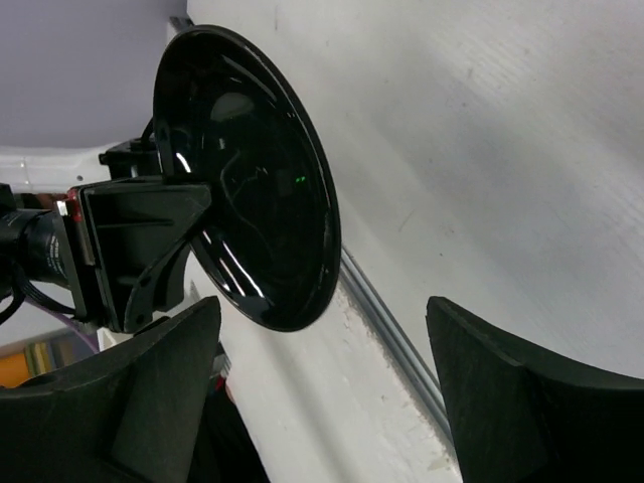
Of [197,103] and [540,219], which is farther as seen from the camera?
[540,219]

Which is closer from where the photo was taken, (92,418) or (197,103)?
(92,418)

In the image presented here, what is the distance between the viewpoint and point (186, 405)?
0.107 m

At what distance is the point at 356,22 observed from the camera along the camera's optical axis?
1.068ft

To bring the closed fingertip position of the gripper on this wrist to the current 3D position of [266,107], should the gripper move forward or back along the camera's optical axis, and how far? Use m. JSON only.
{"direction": "forward", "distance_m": 0.026}

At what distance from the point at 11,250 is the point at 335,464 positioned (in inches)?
18.21

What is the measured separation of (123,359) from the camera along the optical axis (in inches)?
3.42

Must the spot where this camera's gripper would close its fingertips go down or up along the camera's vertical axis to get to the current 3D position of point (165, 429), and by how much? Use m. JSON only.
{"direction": "down", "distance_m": 0.020}

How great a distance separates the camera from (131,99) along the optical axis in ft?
2.424

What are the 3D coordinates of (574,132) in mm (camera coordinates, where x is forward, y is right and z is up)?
(213, 134, 61)

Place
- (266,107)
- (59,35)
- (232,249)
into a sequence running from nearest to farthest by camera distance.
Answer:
(266,107) → (232,249) → (59,35)

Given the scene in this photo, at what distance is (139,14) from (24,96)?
9.15 inches

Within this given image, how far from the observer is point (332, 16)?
348mm

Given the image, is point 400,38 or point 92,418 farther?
point 400,38

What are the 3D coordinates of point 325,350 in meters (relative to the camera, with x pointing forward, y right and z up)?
(0.489, -0.002, -0.132)

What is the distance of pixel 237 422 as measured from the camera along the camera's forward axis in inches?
35.42

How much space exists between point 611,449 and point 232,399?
3.096ft

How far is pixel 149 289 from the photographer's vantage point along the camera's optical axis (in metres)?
0.263

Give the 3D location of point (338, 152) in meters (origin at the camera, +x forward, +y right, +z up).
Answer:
(0.387, 0.011, 0.090)

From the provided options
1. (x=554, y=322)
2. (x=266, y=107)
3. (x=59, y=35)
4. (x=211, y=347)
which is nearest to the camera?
(x=211, y=347)

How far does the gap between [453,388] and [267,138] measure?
0.426 feet

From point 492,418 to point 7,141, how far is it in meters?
0.869

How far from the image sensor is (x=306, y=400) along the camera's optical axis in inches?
22.47

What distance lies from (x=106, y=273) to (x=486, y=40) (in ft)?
0.917

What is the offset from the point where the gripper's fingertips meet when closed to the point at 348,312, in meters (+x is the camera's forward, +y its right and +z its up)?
(0.278, 0.025, -0.050)

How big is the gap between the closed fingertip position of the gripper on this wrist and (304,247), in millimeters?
38

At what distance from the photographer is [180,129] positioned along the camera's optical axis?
0.724 ft
